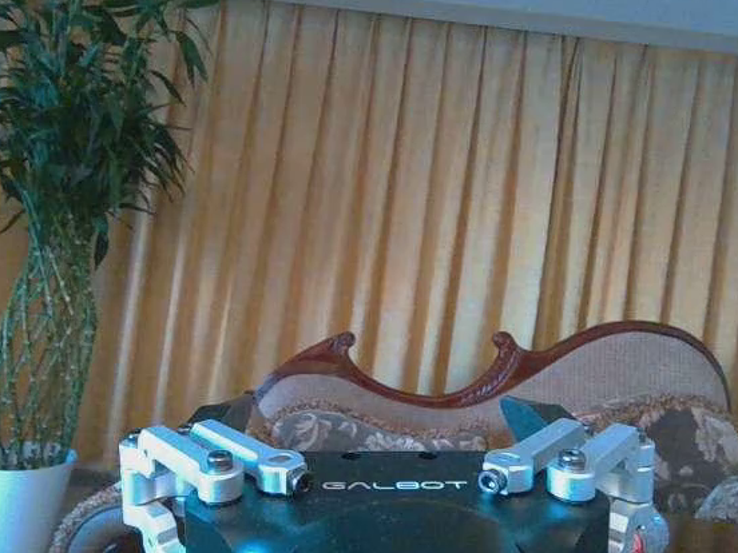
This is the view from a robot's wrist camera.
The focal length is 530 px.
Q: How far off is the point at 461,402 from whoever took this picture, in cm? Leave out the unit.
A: 186.1
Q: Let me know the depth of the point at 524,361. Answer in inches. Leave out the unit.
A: 74.8
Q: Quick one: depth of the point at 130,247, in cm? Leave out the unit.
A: 243.4
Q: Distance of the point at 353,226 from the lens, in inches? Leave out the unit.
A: 95.8
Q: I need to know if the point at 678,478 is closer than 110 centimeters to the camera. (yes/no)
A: No.
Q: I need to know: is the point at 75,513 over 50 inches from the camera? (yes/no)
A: No.
